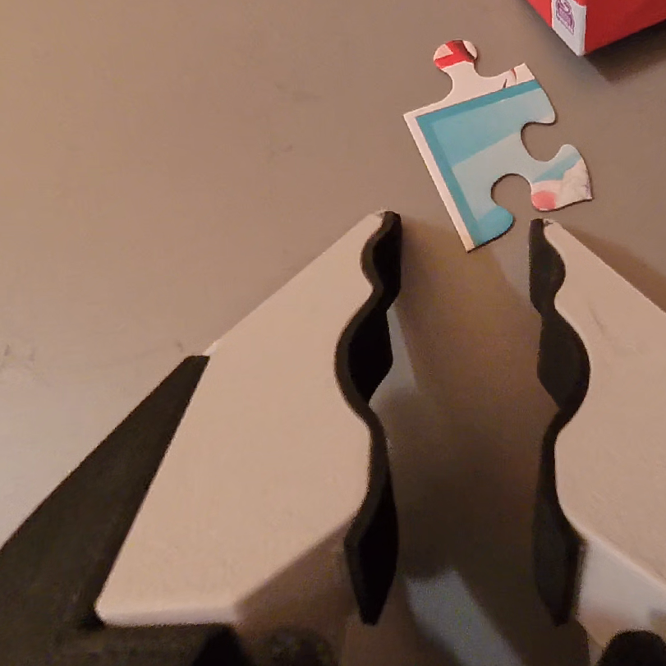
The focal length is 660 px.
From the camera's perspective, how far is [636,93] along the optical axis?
148 mm

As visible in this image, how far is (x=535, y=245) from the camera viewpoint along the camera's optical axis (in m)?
0.135

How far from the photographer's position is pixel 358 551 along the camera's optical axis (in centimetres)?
7.2

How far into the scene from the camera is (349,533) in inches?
2.86

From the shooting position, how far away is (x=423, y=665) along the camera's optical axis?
13.7 cm

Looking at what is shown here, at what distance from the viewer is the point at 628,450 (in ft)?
0.247

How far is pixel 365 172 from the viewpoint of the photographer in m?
0.156

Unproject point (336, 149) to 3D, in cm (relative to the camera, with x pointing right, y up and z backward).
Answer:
(0.3, 4.4, -15.8)

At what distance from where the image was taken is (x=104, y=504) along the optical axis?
82mm

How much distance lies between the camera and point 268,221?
15.8 centimetres

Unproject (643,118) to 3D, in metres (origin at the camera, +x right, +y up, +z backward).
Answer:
(0.077, 0.053, -0.146)
